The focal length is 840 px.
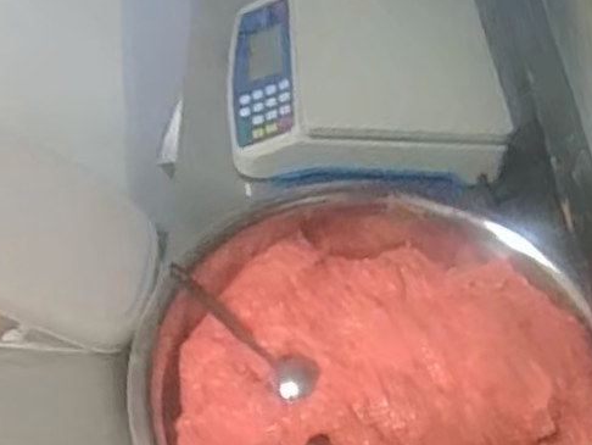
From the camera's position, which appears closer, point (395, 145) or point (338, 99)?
point (395, 145)

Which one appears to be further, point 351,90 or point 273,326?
point 351,90

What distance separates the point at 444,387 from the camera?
0.462 metres

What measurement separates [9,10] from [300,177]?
56.5 cm

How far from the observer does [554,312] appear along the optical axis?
0.524m

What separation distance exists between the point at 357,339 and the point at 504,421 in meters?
0.092

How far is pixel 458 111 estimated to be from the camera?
34.33 inches

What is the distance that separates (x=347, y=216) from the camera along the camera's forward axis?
1.892 ft

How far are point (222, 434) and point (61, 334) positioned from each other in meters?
0.576

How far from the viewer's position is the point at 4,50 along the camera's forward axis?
110.8cm

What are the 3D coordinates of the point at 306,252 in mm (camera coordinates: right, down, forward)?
(7, 20, 554)

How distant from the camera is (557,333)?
1.656 feet

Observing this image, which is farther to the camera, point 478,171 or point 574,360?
point 478,171

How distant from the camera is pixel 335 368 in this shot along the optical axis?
480 mm

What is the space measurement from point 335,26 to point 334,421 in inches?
19.88

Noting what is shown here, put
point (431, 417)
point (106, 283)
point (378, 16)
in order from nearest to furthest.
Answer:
1. point (431, 417)
2. point (378, 16)
3. point (106, 283)

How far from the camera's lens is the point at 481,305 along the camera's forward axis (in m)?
0.489

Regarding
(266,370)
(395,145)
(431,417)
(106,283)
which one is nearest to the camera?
(431,417)

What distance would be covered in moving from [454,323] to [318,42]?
45.1 cm

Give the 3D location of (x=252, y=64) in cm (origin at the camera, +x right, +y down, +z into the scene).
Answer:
(-4.4, -16.0, 84.8)

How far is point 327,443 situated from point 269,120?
34.3 centimetres

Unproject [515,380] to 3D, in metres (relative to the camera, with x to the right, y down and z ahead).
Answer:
(0.119, 0.086, 0.462)

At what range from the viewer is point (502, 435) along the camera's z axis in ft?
1.484
